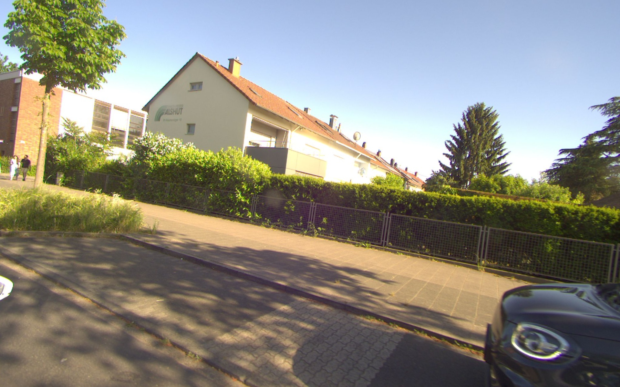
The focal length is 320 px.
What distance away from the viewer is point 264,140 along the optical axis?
838 inches

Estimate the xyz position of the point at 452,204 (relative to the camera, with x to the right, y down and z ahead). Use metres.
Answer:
(3.80, 0.06, 8.59)

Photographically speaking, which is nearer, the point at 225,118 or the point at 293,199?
the point at 293,199

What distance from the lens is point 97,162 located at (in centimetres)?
1859

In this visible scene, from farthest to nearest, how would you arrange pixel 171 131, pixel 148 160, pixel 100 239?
pixel 171 131
pixel 148 160
pixel 100 239

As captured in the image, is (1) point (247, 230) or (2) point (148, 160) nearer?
(1) point (247, 230)

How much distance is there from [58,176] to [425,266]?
69.0 ft

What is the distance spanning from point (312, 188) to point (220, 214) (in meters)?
4.19

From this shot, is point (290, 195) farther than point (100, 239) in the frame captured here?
Yes

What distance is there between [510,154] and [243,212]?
44.7 m

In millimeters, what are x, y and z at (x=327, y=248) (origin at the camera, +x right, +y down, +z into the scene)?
(436, 1199, 8520)

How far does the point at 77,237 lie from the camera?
22.2 feet

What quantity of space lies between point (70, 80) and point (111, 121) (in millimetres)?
37419

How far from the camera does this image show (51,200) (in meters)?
7.56

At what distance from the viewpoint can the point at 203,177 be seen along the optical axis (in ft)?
43.0

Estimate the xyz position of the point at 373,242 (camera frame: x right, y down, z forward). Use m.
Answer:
(1.87, 1.17, 9.60)

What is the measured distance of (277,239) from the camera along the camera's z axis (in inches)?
356

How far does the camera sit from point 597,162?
108 ft

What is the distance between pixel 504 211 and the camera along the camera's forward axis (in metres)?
7.96

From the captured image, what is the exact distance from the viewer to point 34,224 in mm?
6629

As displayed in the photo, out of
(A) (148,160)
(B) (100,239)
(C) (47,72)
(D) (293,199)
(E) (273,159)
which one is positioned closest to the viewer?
(B) (100,239)

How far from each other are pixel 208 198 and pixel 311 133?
1277 cm

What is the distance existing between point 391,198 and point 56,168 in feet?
66.8
